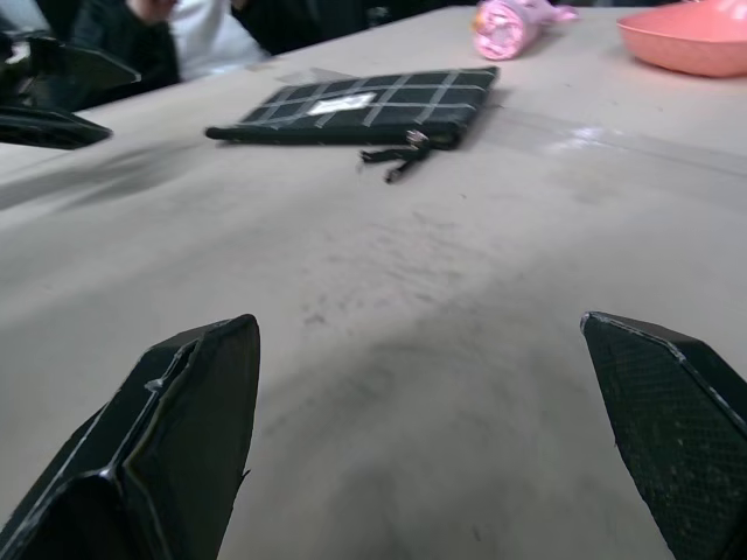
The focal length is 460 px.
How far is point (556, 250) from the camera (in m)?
0.196
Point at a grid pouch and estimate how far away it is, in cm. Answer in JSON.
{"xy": [421, 113], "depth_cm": 32.2}
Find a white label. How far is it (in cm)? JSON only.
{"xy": [354, 102], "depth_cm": 37.1}
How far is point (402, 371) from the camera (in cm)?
15.7
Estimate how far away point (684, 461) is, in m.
0.068
